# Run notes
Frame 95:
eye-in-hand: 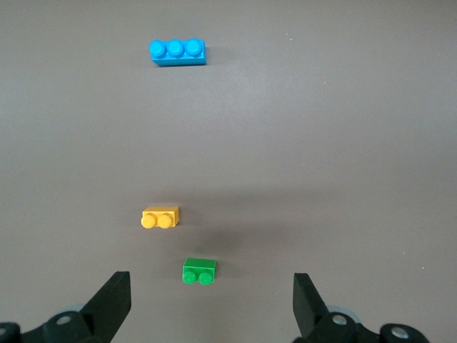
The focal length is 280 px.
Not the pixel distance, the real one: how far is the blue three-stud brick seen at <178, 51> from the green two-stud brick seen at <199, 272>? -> Roughly 40.6 cm in a straight line.
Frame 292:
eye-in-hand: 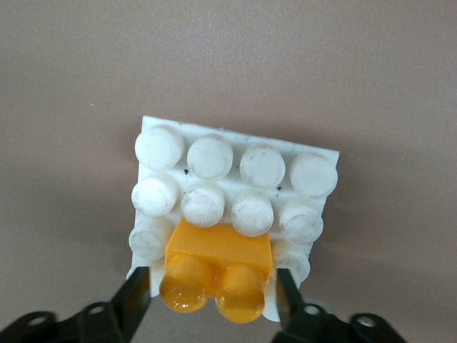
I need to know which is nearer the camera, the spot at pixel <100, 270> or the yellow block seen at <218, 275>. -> The yellow block seen at <218, 275> sits closer.
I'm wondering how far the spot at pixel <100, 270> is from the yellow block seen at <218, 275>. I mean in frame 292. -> Around 11.7 cm, point to point.
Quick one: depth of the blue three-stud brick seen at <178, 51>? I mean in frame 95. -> Depth: 47.4 cm.
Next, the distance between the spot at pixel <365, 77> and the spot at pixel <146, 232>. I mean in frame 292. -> Roughly 17.0 cm in a straight line.
